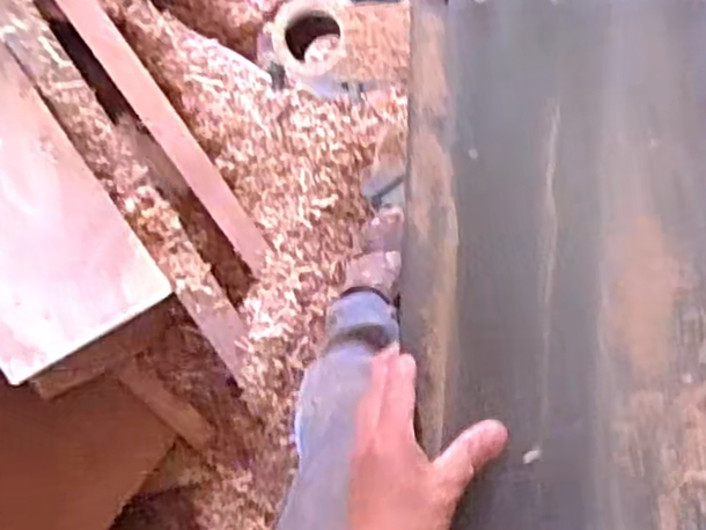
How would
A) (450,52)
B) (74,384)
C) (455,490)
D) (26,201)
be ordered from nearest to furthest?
1. (455,490)
2. (450,52)
3. (26,201)
4. (74,384)

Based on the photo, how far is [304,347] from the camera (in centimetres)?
113.2

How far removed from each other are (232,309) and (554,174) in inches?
26.46

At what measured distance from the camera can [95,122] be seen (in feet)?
3.48

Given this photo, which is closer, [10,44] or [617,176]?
[617,176]

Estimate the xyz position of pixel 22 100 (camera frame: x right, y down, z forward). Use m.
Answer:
(-0.393, -0.198, 1.037)

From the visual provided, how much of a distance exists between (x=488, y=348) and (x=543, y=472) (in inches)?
3.73

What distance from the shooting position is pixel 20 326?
98.6 centimetres

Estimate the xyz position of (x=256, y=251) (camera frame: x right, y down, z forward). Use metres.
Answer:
(-0.128, -0.016, 1.138)

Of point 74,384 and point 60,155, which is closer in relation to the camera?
point 60,155

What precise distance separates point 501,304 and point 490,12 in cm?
21.1

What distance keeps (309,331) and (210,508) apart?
0.33 m

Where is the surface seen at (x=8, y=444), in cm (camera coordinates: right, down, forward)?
(-46.9, 25.2, 116.7)

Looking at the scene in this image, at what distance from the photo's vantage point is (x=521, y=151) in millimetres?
558

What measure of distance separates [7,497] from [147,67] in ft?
2.03

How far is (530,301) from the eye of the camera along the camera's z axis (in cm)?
55.1

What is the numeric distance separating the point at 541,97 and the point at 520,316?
6.12 inches

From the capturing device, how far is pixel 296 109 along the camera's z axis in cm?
110.7

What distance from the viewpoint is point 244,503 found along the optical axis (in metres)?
1.24

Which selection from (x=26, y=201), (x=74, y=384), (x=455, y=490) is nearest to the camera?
(x=455, y=490)

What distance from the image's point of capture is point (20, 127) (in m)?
1.03

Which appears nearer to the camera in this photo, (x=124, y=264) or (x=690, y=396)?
(x=690, y=396)

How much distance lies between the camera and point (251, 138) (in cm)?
111.7
